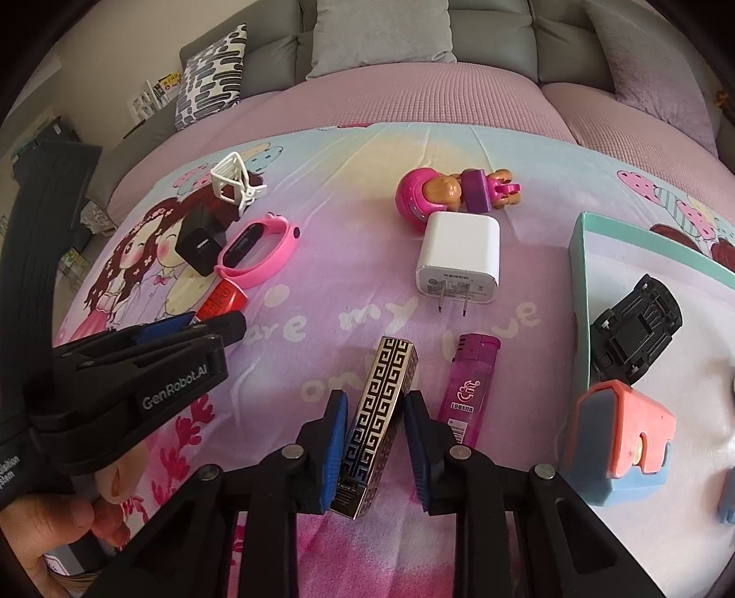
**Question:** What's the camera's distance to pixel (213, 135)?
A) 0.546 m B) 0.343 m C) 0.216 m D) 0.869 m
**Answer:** A

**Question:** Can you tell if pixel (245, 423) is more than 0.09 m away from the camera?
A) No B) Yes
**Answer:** B

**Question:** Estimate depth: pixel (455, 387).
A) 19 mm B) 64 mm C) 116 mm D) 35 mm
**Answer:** C

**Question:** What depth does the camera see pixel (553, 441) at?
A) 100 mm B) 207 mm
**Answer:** A

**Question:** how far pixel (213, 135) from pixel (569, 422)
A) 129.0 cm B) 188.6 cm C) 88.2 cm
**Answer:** C

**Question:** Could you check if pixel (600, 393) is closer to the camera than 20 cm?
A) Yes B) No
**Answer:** A

